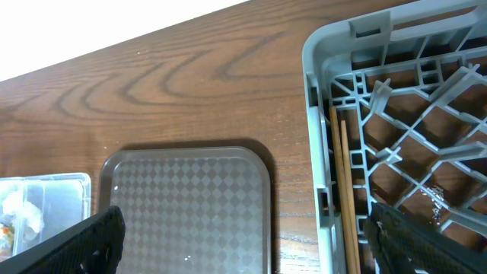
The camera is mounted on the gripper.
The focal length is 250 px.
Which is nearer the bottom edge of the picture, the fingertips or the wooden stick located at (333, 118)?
The fingertips
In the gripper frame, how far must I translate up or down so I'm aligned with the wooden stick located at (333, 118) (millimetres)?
24 down
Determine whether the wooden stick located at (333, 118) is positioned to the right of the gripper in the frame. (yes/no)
Yes
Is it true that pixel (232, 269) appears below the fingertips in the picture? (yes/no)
Yes
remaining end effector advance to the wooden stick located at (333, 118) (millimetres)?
185
